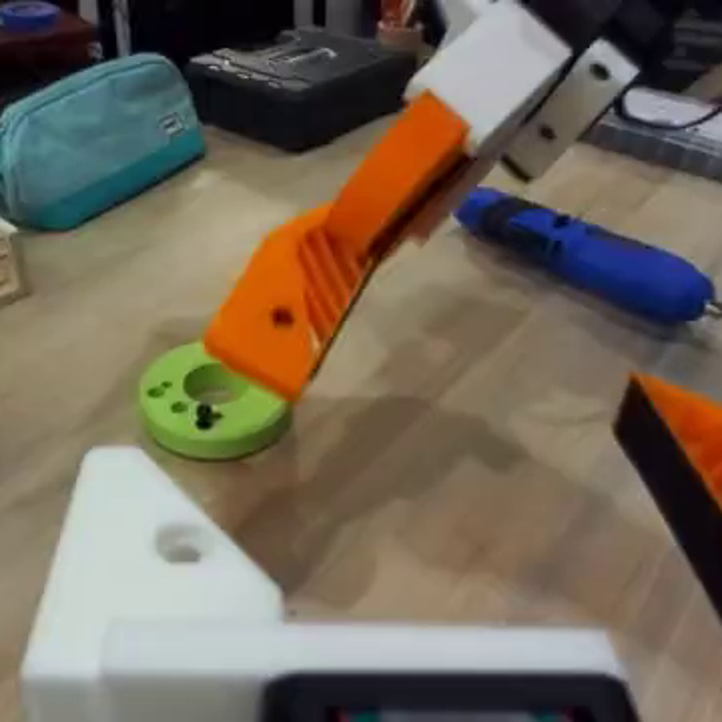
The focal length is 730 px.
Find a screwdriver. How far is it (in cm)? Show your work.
Position in the image: (602, 261)
Endpoints: (587, 292), (612, 233)
Apparent span = √((612 - 587)² + (292 - 233)²) = 64 px
Actual span ≈ 4.5 cm
Distance from the camera = focal length · actual span / apparent span = 730 · 4.5 / 64 = 51.3 cm
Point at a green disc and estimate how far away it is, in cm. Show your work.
Position in the image: (215, 418)
Endpoints: (147, 371), (260, 449)
Apparent span = √((260 - 147)² + (449 - 371)²) = 137 px
Actual span ≈ 8.2 cm
Distance from the camera = focal length · actual span / apparent span = 730 · 8.2 / 137 = 43.7 cm
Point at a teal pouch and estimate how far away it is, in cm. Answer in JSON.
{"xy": [95, 137], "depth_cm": 61.0}
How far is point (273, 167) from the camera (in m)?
0.71
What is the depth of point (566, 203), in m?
0.67
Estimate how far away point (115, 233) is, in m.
0.60
